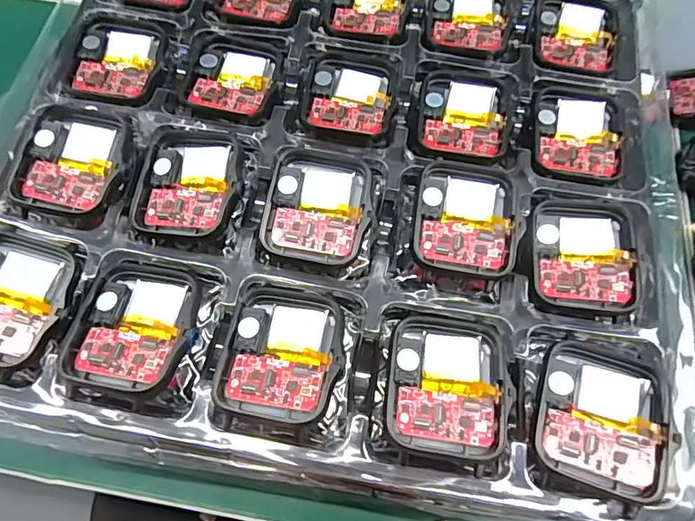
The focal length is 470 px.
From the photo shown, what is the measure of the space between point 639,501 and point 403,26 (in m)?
0.199

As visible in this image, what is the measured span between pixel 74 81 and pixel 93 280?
0.094 m

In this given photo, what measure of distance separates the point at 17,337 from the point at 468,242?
6.17 inches

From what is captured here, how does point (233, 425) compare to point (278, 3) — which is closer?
point (233, 425)

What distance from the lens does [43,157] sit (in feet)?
0.570

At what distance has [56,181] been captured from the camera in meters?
0.171

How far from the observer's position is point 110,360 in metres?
0.148

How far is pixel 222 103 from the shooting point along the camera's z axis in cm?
19.2

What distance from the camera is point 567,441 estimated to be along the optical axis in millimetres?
147

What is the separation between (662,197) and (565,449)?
105mm

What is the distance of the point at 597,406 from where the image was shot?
0.151m

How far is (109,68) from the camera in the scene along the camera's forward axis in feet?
0.649

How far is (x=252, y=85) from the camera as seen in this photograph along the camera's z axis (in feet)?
0.652

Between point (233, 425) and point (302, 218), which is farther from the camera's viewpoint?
point (302, 218)

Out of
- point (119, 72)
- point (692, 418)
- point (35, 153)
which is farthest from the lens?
point (692, 418)

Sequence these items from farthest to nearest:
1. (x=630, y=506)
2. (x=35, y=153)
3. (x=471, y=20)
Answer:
(x=471, y=20) → (x=35, y=153) → (x=630, y=506)

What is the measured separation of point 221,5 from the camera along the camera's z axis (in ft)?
0.706

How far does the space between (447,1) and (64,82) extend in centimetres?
17.5

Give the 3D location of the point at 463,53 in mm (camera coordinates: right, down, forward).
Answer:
(51, -93, 211)

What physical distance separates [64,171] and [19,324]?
2.32 inches

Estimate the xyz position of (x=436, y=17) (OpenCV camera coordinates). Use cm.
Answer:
(4.1, -11.3, 21.9)

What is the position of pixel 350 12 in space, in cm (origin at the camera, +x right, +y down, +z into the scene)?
(0.1, -11.6, 21.9)
